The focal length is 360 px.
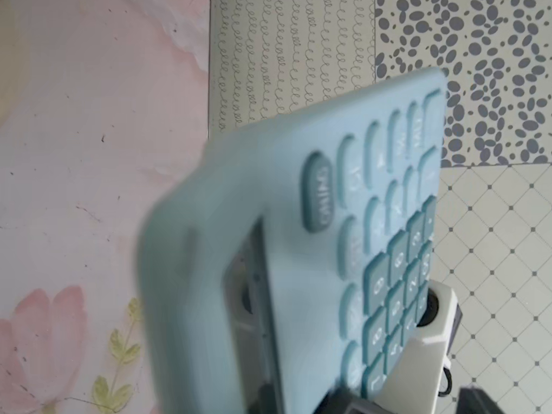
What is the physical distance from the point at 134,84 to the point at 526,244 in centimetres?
55.6

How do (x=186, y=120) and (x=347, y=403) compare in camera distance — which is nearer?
(x=347, y=403)

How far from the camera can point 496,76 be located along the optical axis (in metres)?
0.499

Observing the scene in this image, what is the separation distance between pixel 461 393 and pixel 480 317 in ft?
1.620

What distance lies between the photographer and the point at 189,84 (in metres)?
0.562

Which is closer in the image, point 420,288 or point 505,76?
point 420,288

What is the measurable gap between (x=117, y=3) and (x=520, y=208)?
571mm

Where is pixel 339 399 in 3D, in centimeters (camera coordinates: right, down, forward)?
(2.0, 5.6, 11.1)

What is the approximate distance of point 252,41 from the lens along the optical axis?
26.38 inches

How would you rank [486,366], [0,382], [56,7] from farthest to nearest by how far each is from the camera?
[486,366] > [56,7] > [0,382]

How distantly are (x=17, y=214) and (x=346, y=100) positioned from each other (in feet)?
1.151

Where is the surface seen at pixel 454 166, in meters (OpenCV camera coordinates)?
(0.273, -0.059, 0.518)

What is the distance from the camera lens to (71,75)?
395 mm

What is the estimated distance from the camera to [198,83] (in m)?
0.583

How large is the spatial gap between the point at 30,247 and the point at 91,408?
170 mm

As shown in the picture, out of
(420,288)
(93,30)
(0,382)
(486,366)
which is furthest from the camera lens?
(486,366)

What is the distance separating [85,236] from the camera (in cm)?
40.6

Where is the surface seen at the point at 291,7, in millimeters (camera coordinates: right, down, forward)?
(31, -327, 643)

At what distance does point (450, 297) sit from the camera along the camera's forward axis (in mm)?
190

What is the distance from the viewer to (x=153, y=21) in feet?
1.630

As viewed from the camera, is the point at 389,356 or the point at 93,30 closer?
the point at 389,356

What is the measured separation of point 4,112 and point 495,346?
616 millimetres

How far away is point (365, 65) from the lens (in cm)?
58.4
